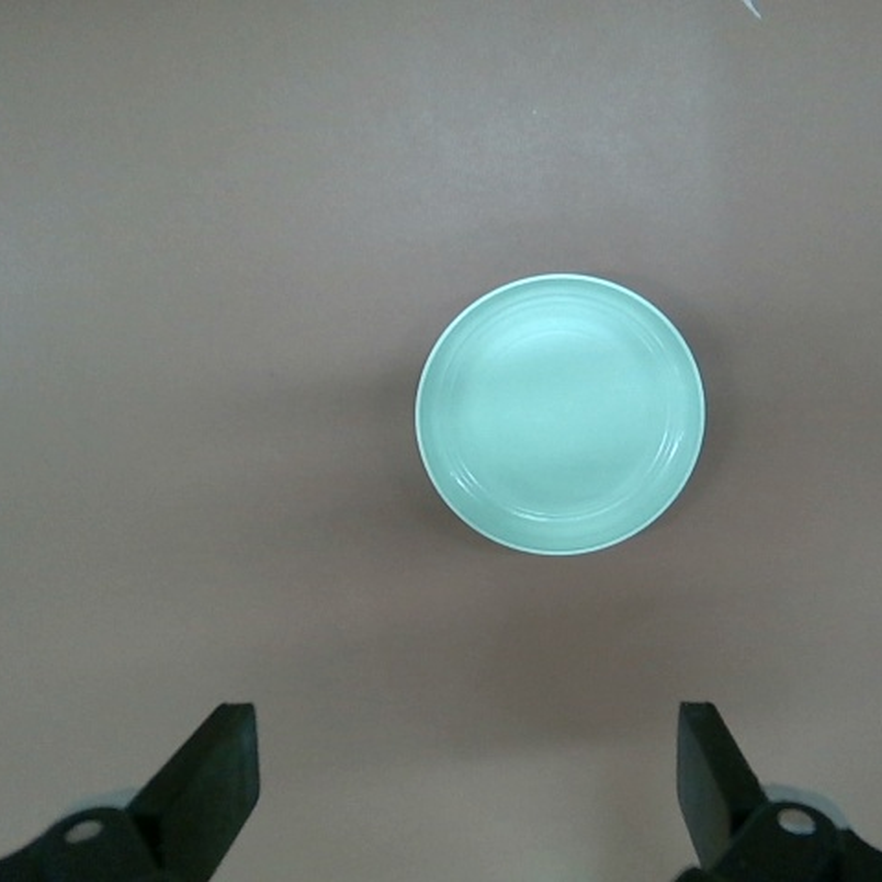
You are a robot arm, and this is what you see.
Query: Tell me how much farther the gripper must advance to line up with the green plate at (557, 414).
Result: 13.8 inches
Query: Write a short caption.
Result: Empty mint-green plate before an open gripper
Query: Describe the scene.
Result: A round, glossy mint-green plate sits empty on a plain brownish-grey surface. Two black gripper fingers reach in from the bottom corners, and a small bit of something white shows at the top edge.
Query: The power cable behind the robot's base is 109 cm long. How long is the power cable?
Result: The power cable is 109 cm long.
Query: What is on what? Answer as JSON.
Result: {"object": "round mint-green plate", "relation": "on", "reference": "plain brownish-grey surface"}
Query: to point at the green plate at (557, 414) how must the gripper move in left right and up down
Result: 1.6 inches right; 2.2 inches up
